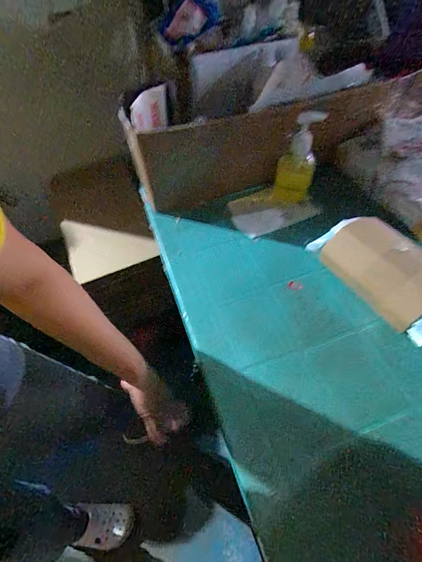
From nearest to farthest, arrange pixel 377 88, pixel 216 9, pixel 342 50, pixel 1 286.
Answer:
pixel 1 286 → pixel 342 50 → pixel 216 9 → pixel 377 88

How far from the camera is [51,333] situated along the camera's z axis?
0.38 metres

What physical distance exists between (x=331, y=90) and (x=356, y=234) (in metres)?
0.29

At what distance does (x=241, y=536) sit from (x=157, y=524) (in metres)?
0.23

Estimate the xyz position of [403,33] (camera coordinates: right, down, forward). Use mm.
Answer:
(270, -346, 408)

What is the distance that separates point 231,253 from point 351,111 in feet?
1.32

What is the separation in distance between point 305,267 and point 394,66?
1.227 feet

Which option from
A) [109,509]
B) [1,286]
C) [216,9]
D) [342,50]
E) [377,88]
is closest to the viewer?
[1,286]

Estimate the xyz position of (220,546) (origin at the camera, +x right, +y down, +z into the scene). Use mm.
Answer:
(24, 692, 759)

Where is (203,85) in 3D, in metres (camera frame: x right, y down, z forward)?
(-0.014, -0.392, 0.585)

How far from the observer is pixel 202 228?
521 millimetres

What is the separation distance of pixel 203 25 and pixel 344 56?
0.894ft

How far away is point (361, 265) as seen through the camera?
0.42 m

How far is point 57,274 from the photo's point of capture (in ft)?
1.17

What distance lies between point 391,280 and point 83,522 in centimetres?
94.2

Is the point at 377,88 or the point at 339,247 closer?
the point at 339,247

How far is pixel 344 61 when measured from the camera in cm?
44.5

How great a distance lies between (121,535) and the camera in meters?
0.76

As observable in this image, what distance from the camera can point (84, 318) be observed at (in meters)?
0.38

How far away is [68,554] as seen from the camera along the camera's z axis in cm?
76.4

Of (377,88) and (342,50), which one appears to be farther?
(377,88)

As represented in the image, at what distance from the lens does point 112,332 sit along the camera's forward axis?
0.39 m

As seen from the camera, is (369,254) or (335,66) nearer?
(369,254)
